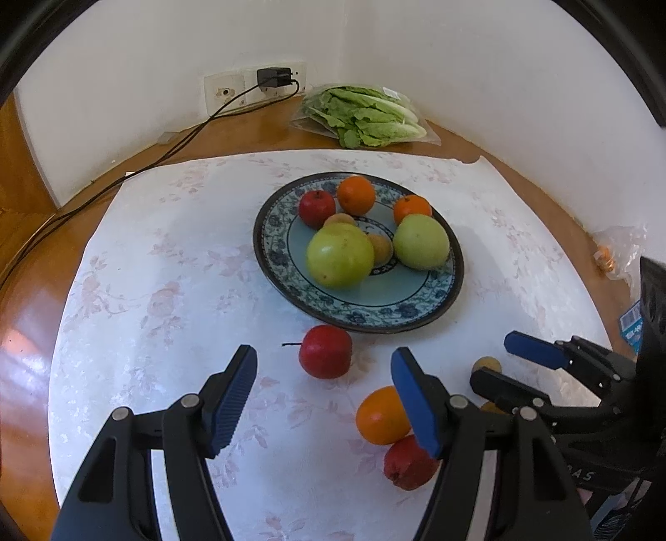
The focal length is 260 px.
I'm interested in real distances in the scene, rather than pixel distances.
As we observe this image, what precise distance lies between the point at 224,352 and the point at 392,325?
0.361ft

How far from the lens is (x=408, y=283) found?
0.193 m

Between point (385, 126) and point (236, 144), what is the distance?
227mm

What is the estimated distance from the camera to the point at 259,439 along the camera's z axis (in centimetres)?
12.5

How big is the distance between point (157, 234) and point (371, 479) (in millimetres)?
261

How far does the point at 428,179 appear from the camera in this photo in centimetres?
30.2

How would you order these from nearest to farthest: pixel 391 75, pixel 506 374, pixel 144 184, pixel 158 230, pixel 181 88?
pixel 506 374 < pixel 158 230 < pixel 144 184 < pixel 181 88 < pixel 391 75

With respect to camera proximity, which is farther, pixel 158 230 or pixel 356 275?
pixel 158 230

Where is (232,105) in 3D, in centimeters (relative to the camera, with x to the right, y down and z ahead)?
(-18.4, -36.0, 40.1)

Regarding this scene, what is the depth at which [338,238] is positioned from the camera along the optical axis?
15.5cm

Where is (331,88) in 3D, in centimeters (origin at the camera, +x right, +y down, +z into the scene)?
(1.2, -31.3, 32.2)

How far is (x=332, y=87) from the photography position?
322 mm

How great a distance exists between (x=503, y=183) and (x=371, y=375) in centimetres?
40.0

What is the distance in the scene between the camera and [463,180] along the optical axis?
0.319 m

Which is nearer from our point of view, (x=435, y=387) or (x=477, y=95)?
(x=435, y=387)

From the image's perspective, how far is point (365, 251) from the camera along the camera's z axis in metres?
0.158

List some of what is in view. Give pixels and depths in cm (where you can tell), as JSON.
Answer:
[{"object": "dark red fruit", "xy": [406, 464], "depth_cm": 10.1}, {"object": "crumpled plastic bag", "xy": [616, 250]}, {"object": "blue-patterned plate", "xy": [416, 316], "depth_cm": 16.7}, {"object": "charger", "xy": [273, 77], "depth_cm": 35.7}, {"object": "red apple", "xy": [326, 352], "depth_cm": 13.2}]

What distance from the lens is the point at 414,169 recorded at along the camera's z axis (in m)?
0.316
